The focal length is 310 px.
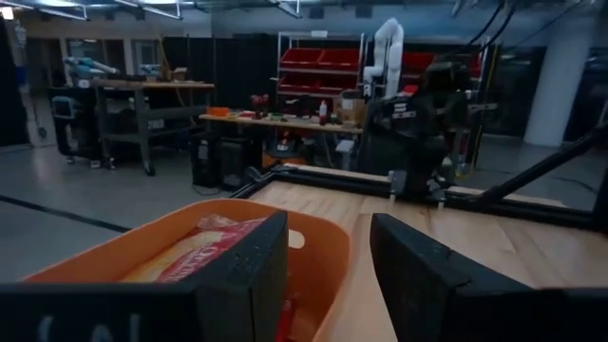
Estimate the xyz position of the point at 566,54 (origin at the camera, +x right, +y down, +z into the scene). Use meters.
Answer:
(3.524, -1.617, 4.119)

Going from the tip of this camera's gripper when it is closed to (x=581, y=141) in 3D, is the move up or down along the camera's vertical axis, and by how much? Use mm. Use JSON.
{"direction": "up", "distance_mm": 84}

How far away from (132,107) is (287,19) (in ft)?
7.89

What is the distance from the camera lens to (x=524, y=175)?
63.8 cm

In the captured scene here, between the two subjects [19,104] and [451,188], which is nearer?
[451,188]

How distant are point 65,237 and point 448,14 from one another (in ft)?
16.08

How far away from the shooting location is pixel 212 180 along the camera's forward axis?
3.13 m

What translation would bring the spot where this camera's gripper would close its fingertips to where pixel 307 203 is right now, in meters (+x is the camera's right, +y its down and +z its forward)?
(-0.008, 0.046, 0.564)

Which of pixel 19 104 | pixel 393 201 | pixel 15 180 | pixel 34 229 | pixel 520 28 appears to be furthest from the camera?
pixel 520 28

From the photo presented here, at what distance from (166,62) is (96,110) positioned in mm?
1146

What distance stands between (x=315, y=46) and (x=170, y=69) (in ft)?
6.39

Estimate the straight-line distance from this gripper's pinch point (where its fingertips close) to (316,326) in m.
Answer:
0.25

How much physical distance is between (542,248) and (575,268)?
59 millimetres

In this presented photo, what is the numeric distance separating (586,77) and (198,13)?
217.72 inches

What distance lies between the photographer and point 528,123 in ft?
14.45

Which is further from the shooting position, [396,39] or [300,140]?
[300,140]

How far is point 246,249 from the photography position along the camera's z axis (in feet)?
0.24

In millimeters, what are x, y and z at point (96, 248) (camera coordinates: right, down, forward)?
(-168, 60, 244)

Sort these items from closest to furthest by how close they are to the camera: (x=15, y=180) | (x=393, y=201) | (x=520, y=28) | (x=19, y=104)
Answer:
(x=393, y=201)
(x=15, y=180)
(x=19, y=104)
(x=520, y=28)

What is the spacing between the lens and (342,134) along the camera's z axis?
2961 millimetres

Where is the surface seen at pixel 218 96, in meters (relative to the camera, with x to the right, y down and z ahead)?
(-1.165, -1.038, 4.103)

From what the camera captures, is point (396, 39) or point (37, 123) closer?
point (396, 39)

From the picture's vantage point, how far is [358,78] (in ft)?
12.30

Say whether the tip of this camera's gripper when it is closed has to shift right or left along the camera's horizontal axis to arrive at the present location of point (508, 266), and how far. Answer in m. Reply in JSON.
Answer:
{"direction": "right", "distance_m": 0.303}

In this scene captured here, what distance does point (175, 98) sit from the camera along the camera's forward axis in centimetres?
387.4

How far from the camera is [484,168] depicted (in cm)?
357.6

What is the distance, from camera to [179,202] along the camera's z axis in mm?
2773
